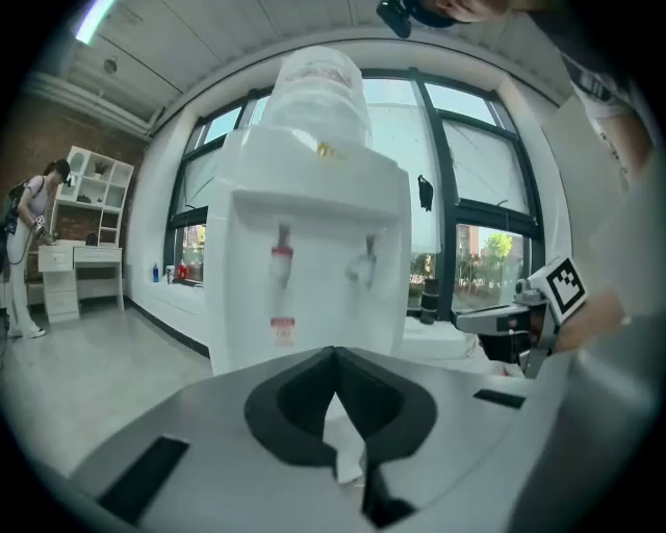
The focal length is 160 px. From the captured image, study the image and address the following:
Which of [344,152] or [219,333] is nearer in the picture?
[219,333]

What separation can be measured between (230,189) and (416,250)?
3.248ft

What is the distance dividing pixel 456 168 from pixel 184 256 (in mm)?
2640

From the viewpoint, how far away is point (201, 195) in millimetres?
1254

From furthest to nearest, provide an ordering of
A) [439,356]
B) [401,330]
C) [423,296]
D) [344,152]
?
[423,296] > [439,356] > [401,330] > [344,152]

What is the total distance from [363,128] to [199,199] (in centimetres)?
176.8

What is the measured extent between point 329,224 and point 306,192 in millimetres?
53

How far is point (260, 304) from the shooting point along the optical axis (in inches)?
7.58

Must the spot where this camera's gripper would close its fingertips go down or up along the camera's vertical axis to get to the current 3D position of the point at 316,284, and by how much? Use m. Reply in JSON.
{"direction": "up", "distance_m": 0.028}

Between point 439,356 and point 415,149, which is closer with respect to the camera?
point 439,356

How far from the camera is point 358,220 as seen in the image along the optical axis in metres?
0.224

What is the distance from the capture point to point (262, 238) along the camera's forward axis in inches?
7.20

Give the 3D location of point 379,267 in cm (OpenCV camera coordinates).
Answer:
(7.5, 0.0, 23.8)

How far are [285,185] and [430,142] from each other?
4.231 ft

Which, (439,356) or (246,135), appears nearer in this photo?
(246,135)

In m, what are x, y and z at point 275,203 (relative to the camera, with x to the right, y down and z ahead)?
(-0.068, -0.078, 0.179)

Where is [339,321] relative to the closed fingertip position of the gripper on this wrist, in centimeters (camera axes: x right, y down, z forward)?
(0.6, 3.2, 13.0)

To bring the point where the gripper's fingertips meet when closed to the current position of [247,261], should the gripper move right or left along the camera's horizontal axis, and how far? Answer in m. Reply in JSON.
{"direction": "left", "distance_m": 0.110}

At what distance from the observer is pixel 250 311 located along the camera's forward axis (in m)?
0.187

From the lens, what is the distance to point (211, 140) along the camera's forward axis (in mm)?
1258

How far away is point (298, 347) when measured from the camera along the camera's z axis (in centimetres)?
21.9

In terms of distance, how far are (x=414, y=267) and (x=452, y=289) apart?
10.54 inches

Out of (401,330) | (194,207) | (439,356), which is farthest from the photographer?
(194,207)

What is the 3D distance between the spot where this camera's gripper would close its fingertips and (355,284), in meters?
0.136

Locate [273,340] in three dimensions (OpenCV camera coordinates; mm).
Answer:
(-83, 106, 205)

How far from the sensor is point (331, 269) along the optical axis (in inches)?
8.84

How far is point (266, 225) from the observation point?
0.182 metres
